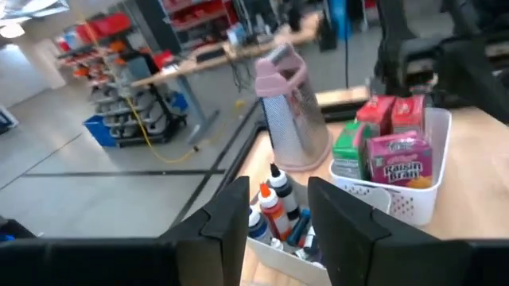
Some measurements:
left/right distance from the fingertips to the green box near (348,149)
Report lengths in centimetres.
12 cm to the right
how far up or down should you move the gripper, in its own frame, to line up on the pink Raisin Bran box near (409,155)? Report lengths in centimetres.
7 cm down
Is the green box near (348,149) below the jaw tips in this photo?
No
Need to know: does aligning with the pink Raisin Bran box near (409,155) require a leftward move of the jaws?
No
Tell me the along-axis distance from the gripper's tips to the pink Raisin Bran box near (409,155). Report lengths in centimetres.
About 22 cm
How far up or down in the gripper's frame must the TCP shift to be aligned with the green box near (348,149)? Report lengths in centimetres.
8 cm down
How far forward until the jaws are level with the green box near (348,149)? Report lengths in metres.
About 0.25 m
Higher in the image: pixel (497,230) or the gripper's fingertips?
The gripper's fingertips
